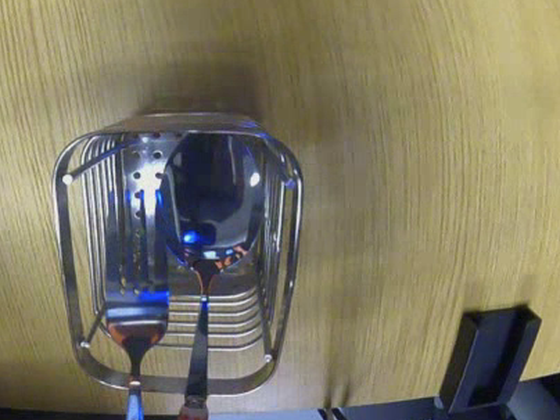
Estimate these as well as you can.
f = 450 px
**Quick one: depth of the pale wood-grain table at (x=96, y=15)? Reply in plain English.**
The range from the camera to the pale wood-grain table at (x=96, y=15) is 195 mm.

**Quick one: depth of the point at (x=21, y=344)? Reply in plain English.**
The range from the camera to the point at (x=21, y=344) is 261 mm.

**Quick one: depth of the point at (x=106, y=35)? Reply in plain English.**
The range from the camera to the point at (x=106, y=35) is 199 mm.

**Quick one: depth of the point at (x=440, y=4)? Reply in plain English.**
The range from the camera to the point at (x=440, y=4) is 200 mm.

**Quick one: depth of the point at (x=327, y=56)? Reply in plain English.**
The range from the camera to the point at (x=327, y=56) is 211 mm.

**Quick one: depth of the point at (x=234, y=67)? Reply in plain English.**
The range from the camera to the point at (x=234, y=67) is 211 mm.

